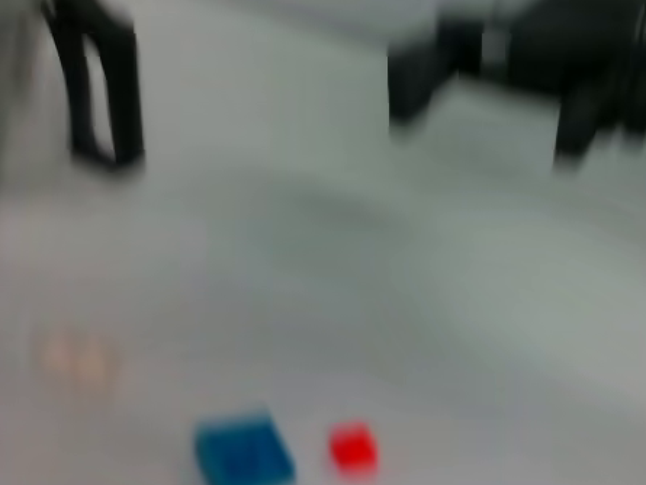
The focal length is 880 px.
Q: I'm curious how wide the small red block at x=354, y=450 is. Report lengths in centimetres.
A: 2.0 centimetres
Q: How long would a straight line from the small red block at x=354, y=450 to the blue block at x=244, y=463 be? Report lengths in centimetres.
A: 5.0 centimetres
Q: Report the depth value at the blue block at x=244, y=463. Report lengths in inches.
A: 13.7 inches
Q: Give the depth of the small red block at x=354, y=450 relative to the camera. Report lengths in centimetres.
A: 37.2 centimetres
